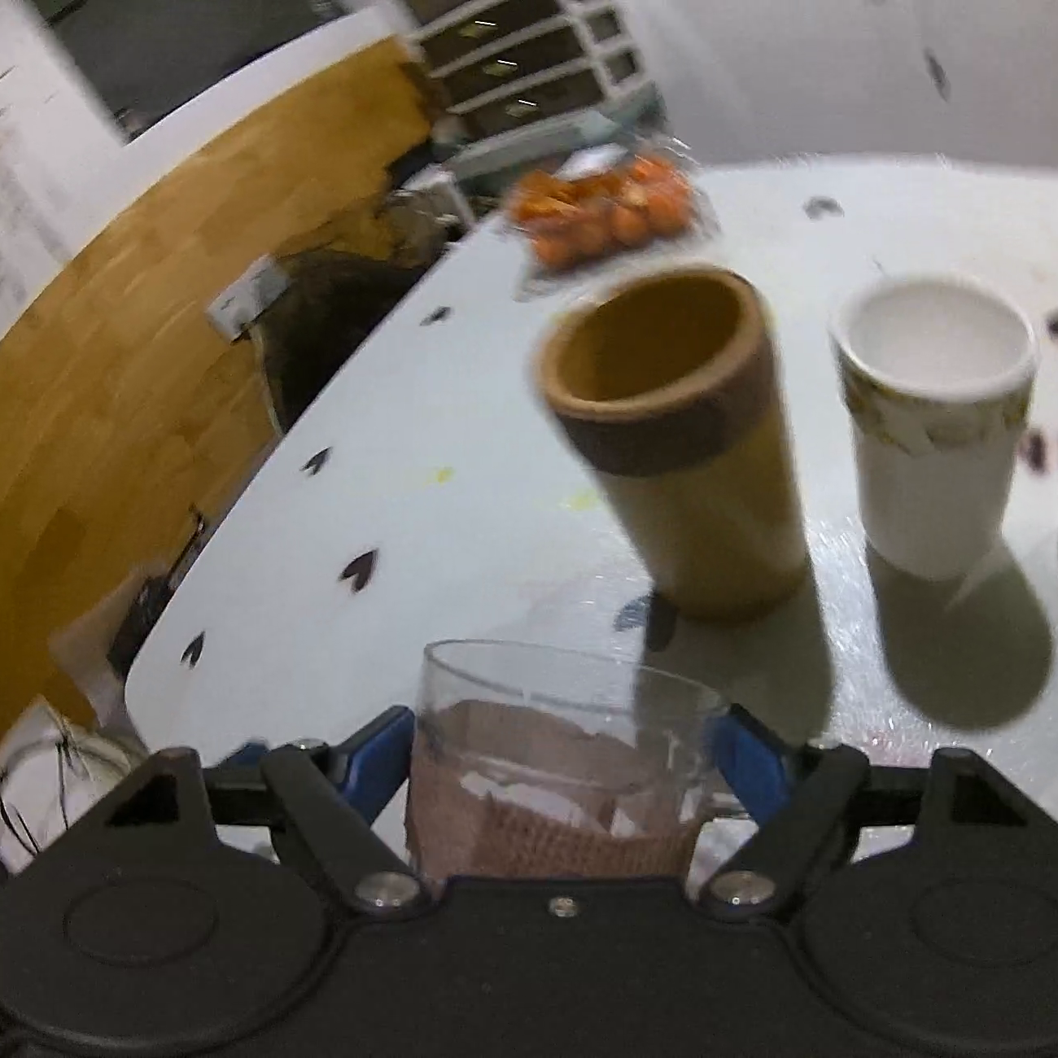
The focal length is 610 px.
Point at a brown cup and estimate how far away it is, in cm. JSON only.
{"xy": [680, 431], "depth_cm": 15.3}
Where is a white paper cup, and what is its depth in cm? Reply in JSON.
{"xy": [938, 358], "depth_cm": 14.5}
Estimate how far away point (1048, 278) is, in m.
0.259
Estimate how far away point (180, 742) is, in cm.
34.4
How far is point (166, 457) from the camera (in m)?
0.907
